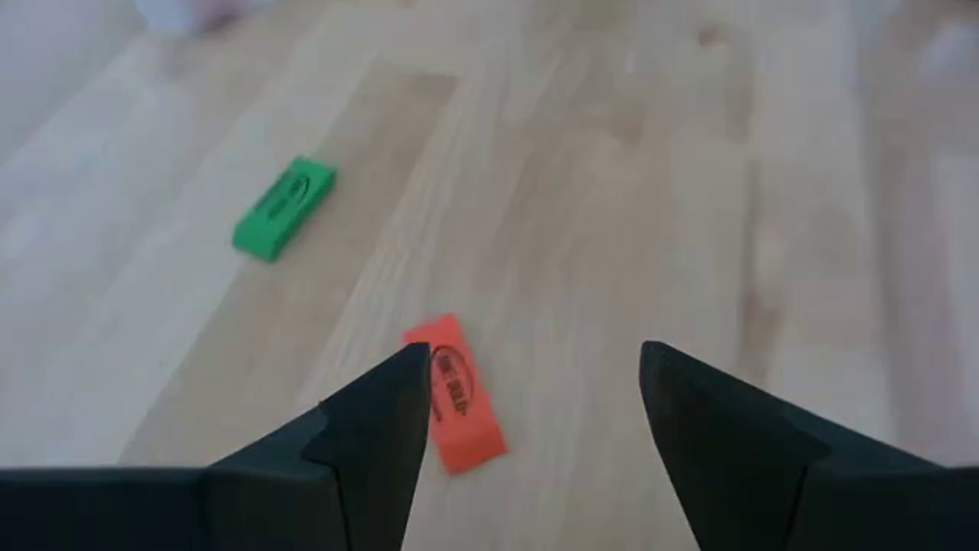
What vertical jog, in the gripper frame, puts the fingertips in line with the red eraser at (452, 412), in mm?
37 millimeters down
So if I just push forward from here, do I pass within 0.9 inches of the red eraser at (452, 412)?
no
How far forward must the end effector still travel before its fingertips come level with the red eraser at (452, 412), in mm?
36 millimeters
